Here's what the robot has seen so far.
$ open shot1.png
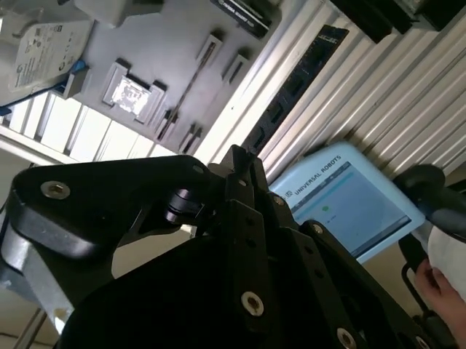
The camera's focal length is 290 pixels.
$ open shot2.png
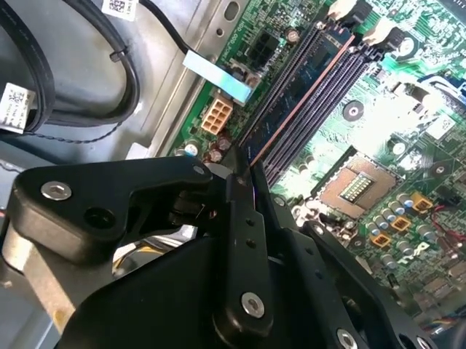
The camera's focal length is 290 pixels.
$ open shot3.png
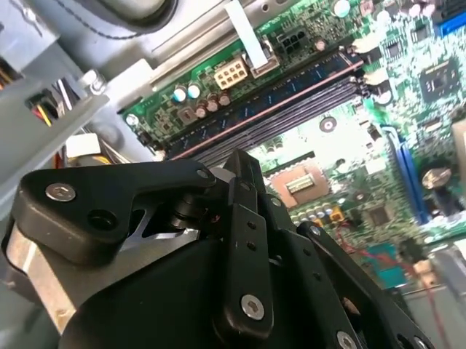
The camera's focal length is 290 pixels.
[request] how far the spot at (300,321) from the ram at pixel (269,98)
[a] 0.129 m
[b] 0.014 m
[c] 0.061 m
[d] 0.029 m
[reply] a
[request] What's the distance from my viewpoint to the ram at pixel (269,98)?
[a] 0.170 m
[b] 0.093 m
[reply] a
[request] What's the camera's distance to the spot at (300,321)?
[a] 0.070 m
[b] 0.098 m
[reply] a
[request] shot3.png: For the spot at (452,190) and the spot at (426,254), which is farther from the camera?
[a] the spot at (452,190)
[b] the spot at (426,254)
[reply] b
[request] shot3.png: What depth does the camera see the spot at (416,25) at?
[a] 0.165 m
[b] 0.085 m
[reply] a
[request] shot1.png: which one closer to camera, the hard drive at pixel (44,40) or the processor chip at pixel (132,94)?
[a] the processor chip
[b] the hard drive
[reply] b
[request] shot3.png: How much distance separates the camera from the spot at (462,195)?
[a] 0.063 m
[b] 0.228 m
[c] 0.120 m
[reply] b
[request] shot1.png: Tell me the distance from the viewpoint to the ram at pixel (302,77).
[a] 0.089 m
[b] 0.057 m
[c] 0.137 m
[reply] c
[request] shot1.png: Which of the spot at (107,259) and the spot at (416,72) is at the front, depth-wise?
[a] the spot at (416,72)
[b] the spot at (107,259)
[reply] b
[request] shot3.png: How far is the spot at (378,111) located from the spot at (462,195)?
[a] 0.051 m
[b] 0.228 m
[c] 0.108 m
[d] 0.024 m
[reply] c
